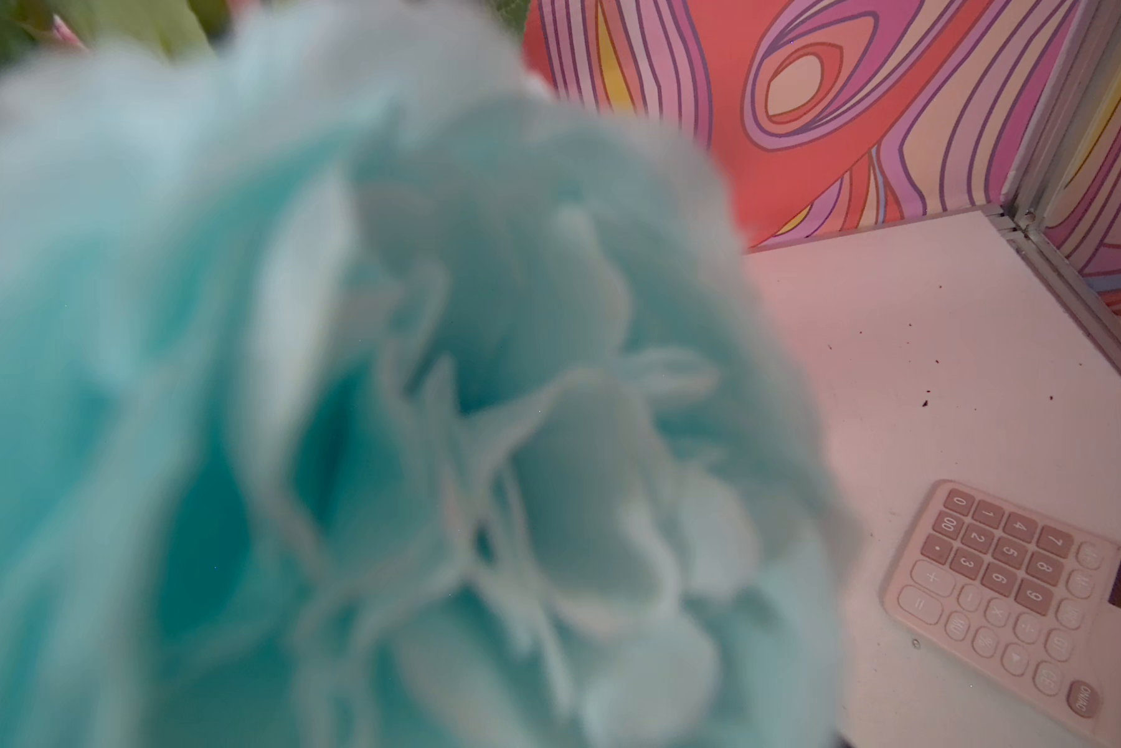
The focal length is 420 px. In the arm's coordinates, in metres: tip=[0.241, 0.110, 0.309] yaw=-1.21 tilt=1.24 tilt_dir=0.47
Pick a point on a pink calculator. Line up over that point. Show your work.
Pink calculator: pixel (1060, 611)
Going straight down, the gripper lands at: (699, 744)
Error right in the picture: about 0.240 m
Error up in the picture: about 0.057 m
Picture right, in the arm's axes = (cos(yaw), sin(yaw)) = (cos(-1.21), sin(-1.21)) = (0.353, -0.936)
Picture up, in the arm's axes = (-sin(yaw), cos(yaw)) = (0.936, 0.353)
Move = error right * picture right + error up * picture up = 0.240 * (0.353, -0.936) + 0.057 * (0.936, 0.353) = (0.138, -0.205) m
Target = tip + move = (0.241, 0.110) + (0.138, -0.205) = (0.379, -0.095) m
Length of the move = sqrt(0.138^2 + (-0.205)^2) = 0.247 m
Lined up before moving (within 0.02 m)? 0.247 >= 0.02, so no
